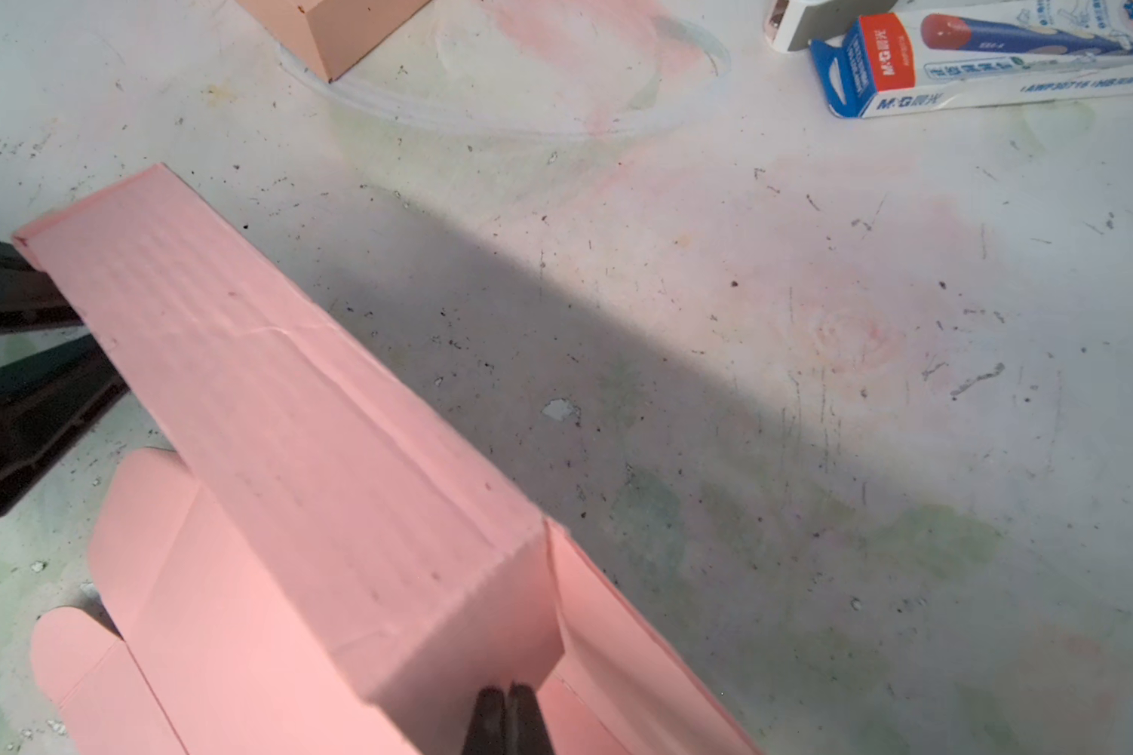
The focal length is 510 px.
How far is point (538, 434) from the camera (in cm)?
24.5
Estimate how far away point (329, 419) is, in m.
0.098
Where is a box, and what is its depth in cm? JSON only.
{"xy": [1099, 44], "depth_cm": 25.5}
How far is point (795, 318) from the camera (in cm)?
24.8
